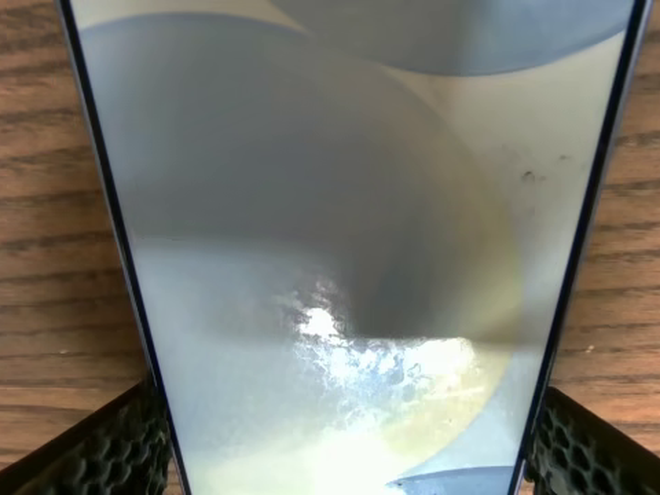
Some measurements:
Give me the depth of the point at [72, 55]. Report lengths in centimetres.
6.9 cm

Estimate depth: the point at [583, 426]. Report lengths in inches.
2.8 in

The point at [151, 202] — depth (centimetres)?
7.3 cm

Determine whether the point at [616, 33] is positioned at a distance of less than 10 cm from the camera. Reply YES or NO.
YES

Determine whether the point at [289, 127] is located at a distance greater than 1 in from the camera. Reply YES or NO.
YES

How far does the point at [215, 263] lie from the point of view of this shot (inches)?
3.0 in

